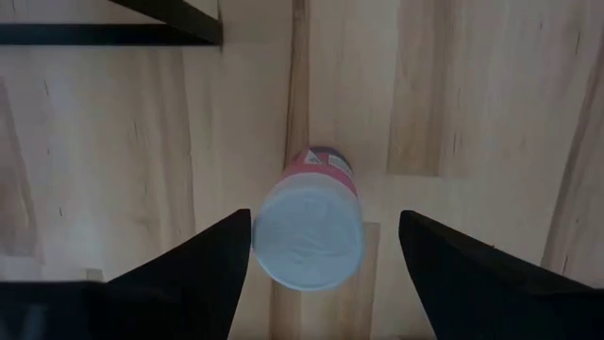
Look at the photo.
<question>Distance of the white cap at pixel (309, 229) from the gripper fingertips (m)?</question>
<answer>0.016</answer>
